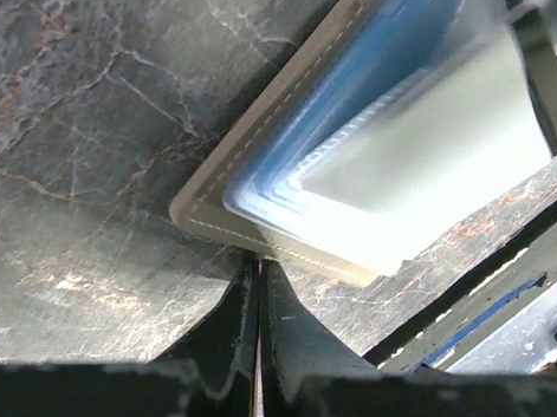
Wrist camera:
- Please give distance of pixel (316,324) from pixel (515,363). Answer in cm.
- Roughly 54.4 cm in a straight line.
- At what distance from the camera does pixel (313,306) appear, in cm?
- Roughly 19.2 cm.
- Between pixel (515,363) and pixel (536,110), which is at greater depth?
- It would be pixel (515,363).
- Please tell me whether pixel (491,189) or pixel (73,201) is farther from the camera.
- pixel (491,189)
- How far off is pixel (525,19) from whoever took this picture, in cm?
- I'd say 9.8 cm.
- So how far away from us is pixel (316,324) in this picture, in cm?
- Looks like 9.6 cm.
